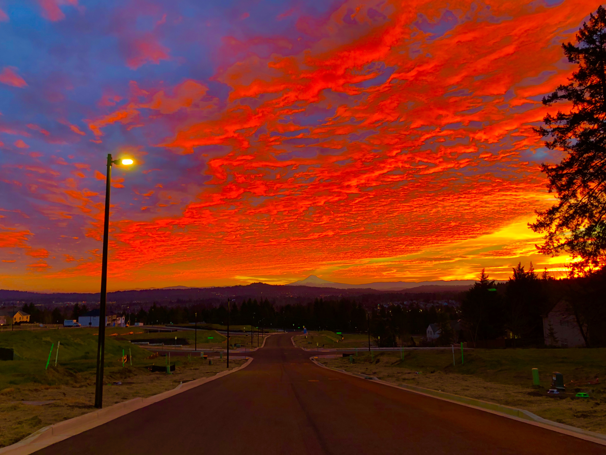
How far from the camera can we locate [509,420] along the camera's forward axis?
12727mm

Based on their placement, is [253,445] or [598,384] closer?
[253,445]

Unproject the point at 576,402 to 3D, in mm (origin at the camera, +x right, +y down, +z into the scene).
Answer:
(10337, 6589, 16375)

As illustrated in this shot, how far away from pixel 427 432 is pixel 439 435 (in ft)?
1.44

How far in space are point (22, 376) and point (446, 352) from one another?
5184 cm

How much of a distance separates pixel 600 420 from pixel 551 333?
7124cm

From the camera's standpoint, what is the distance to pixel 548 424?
12.1 meters

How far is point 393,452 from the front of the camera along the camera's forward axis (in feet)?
29.1

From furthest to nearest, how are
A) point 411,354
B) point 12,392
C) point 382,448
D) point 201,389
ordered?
point 411,354 > point 201,389 > point 12,392 > point 382,448

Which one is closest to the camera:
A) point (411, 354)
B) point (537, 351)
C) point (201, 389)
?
point (201, 389)

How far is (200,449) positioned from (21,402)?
12632 millimetres

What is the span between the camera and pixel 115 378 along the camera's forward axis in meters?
31.3

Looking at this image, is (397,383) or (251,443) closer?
(251,443)

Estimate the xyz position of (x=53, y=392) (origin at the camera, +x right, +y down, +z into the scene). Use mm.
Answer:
(-12651, 8374, 21984)

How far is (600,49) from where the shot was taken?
72.7 feet

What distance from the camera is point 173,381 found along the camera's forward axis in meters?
30.5

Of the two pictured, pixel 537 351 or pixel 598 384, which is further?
pixel 537 351

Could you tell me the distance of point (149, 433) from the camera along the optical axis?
36.6 feet

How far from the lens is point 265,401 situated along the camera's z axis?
18234 millimetres

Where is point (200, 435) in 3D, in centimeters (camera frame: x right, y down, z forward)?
(-258, 521, 1087)

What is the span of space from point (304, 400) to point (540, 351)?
3630 cm

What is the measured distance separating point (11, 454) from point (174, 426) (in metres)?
4.06

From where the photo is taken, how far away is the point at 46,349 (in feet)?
158
